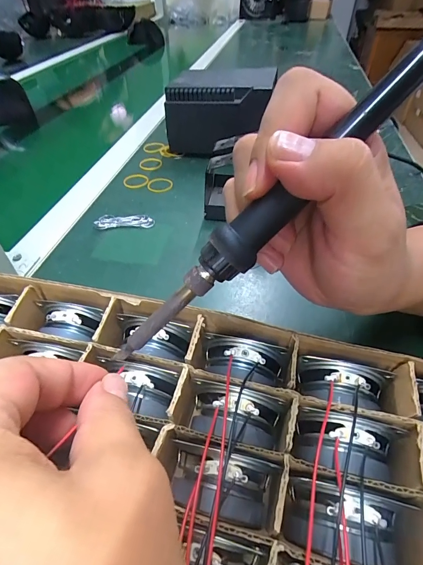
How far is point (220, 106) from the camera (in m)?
0.408
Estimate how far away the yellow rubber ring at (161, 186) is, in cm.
40.8
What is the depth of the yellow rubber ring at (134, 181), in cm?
41.4
